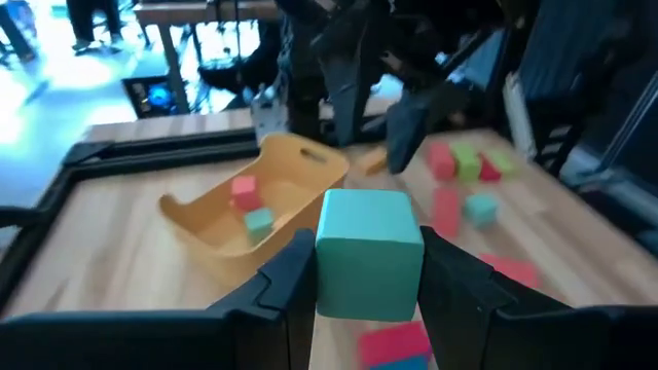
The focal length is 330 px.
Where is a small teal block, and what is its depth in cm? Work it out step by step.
Pixel: (480, 205)
Edges: (481, 193), (481, 226)
Span in the image = 226 − 193 = 33 px
Actual span ≈ 4.3 cm
Depth = focal length × actual span / span in the image = 330 × 4.3 / 33 = 43.0 cm
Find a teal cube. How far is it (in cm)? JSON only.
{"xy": [368, 242], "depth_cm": 8.9}
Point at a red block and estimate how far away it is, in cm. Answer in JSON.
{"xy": [519, 270], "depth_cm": 36.7}
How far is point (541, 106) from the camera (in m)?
0.654
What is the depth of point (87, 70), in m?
3.163
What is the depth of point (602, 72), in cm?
62.8
